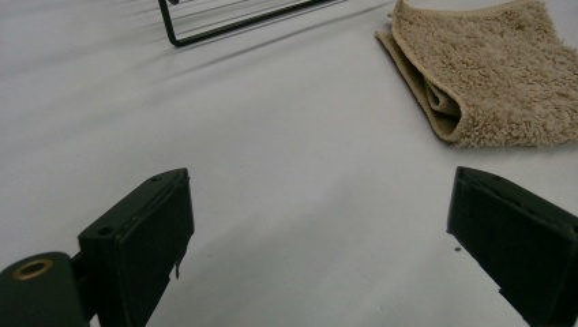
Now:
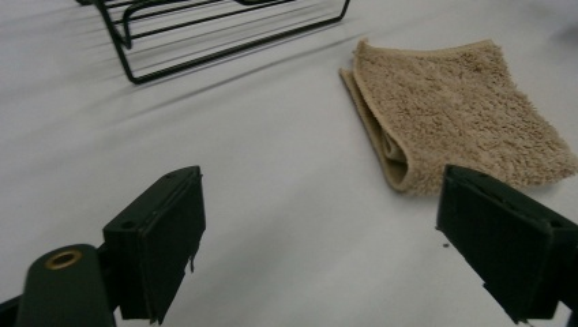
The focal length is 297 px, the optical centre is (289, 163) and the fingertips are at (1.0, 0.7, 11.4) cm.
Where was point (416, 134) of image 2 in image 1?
[464, 86]
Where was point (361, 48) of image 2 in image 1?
[400, 7]
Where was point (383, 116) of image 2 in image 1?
[428, 70]
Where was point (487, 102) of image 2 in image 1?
[533, 58]
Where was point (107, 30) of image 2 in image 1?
out of view
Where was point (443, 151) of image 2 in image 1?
[495, 100]
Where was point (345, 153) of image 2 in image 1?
[389, 108]
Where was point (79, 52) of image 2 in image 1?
[121, 19]
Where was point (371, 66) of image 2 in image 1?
[409, 26]
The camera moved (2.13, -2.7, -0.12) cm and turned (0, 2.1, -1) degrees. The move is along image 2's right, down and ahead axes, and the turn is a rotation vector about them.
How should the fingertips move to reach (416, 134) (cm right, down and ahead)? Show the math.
Match in image 1: (464, 86)
Lens distortion: small
Corrected for the turn = (464, 86) rotated by (0, -2.1, 1) degrees = (451, 90)
Parallax in y = 90 - 134 = -44 px
Pixels from centre = 90 - 163 = -73 px
Depth = (focal length * move down - pixels from centre * move ahead) / parallax = (297 * (-2.7) - (-73) * (-0.12)) / (-44) = (-801.9 - 8.76) / (-44) = -810.66 / (-44) = 18.4 cm
Right of the camera = (x - centre x) * depth / focal length = (416 - 289) * 18.4 / 297 = 7.9 cm
Down from the camera = (y - centre y) * depth / focal length = (134 - 163) * 18.4 / 297 = -1.8 cm
Offset = (right, down, depth) - fingertips = (7.9, -1.8, 18.4) - (1.0, 0.7, 11.4) = (6.9, -2.5, 7.0) cm
Would the fingertips close on that exact spot? no
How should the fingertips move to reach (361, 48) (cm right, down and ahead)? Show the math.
Match in image 1: (400, 7)
Lens distortion: small
Corrected for the turn = (400, 7) rotated by (0, -2.1, 1) degrees = (390, 11)
Parallax in y = 11 - 48 = -37 px
Pixels from centre = 11 - 163 = -152 px
Depth = (focal length * move down - pixels from centre * move ahead) / parallax = (297 * (-2.7) - (-152) * (-0.12)) / (-37) = (-801.9 - 18.24) / (-37) = -820.14 / (-37) = 22.2 cm
Right of the camera = (x - centre x) * depth / focal length = (361 - 289) * 22.2 / 297 = 5.4 cm
Down from the camera = (y - centre y) * depth / focal length = (48 - 163) * 22.2 / 297 = -8.6 cm
Offset = (right, down, depth) - fingertips = (5.4, -8.6, 22.2) - (1.0, 0.7, 11.4) = (4.4, -9.3, 10.8) cm
Would the fingertips close on that exact spot? no
